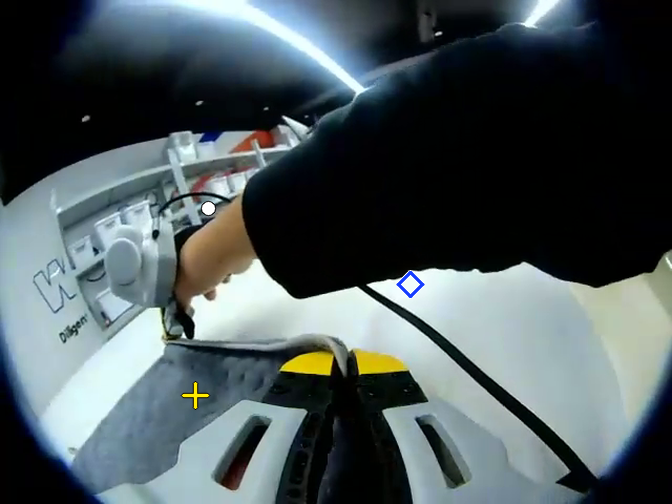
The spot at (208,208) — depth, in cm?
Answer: The spot at (208,208) sits about 277 centimeters away.
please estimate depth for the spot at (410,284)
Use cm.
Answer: 21 centimeters from the camera.
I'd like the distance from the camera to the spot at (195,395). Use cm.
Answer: 15 centimeters from the camera.
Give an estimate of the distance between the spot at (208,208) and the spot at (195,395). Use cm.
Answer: 324 centimeters
